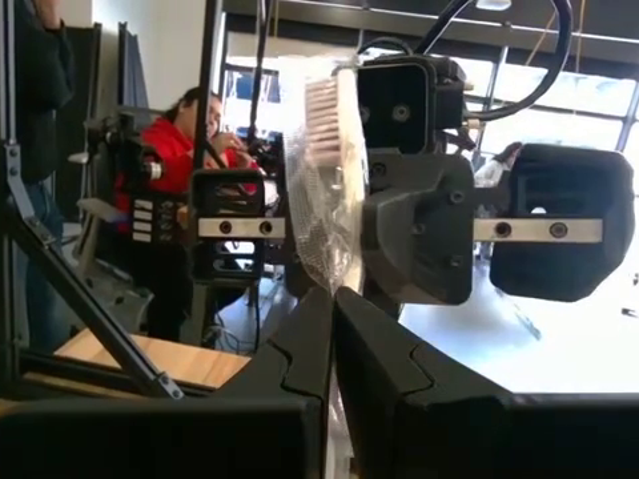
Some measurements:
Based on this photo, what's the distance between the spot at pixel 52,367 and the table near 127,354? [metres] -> About 0.147 m.
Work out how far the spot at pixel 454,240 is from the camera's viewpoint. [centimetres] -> About 17.6 cm.
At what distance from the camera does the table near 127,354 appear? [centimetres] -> About 45.8 cm.
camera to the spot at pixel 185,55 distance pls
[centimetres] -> About 320.7 cm.
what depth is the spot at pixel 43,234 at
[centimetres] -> About 43.7 cm.
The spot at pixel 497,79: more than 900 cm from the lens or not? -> No.
